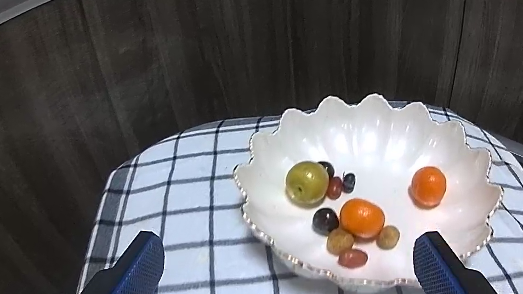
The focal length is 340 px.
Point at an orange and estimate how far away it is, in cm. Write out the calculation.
Pixel: (363, 218)
Edge pixels: (341, 208), (382, 228)
Size in pixels = √((382 - 341)² + (228 - 208)²) = 46 px
Real size ≈ 4.7 cm
Distance = focal length × real size / size in pixels = 340 × 4.7 / 46 = 34.7 cm
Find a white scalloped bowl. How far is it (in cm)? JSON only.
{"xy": [379, 141], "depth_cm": 44.4}
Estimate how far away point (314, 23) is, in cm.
70.3
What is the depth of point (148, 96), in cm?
53.5
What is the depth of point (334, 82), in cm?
74.9
